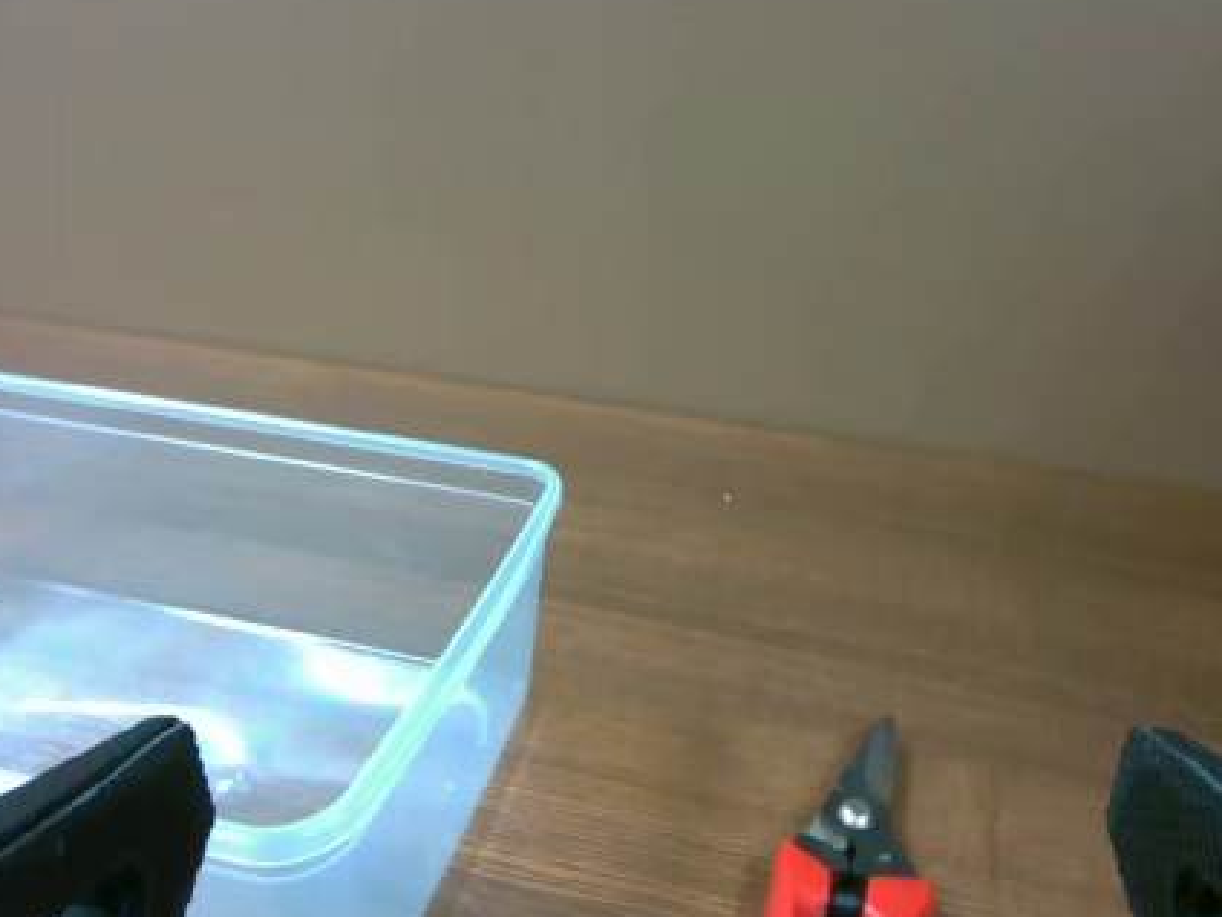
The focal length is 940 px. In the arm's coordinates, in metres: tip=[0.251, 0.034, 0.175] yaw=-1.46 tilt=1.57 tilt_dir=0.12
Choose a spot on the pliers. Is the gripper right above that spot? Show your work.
Pliers: at (848, 880)
Going straight down, the gripper lands: below the image
Offset right in the image ≈ 0.070 m
Offset up in the image ≈ 0.136 m
Image right, in the arm's axes = (cos(yaw), sin(yaw)) = (cos(-1.46), sin(-1.46)) = (0.111, -0.994)
Image up, in the arm's axes = (-sin(yaw), cos(yaw)) = (0.994, 0.111)
Move = offset right · image right + offset up · image up = 0.070 · (0.111, -0.994) + 0.136 · (0.994, 0.111) = (0.143, -0.054) m
New position = tip + move = (0.251, 0.034) + (0.143, -0.054) = (0.394, -0.020) m
Length of the move = √(0.143² + (-0.054)²) = 0.153 m
Lined up (within 0.02 m)? 0.153 ≥ 0.02, so no
